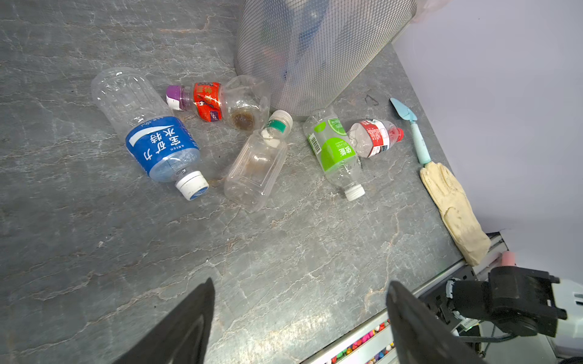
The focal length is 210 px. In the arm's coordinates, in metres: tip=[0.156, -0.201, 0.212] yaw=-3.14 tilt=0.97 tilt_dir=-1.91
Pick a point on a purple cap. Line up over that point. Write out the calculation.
Purple cap: at (174, 95)
Going straight down, the gripper lands at: (223, 286)
Offset right in the image: about -0.102 m
Offset up in the image: about 0.227 m
Image right, in the arm's axes = (cos(yaw), sin(yaw)) = (cos(-3.14), sin(-3.14)) = (-1.000, -0.002)
Image up, in the arm's axes = (-sin(yaw), cos(yaw)) = (0.002, -1.000)
Move = offset right * image right + offset up * image up = -0.102 * (-1.000, -0.002) + 0.227 * (0.002, -1.000) = (0.102, -0.227) m
Goal = tip + move = (0.156, -0.201) + (0.102, -0.227) = (0.258, -0.428) m
Distance to move = sqrt(0.102^2 + (-0.227)^2) = 0.249 m
Lined up before the move (within 0.02 m)? 0.249 >= 0.02, so no
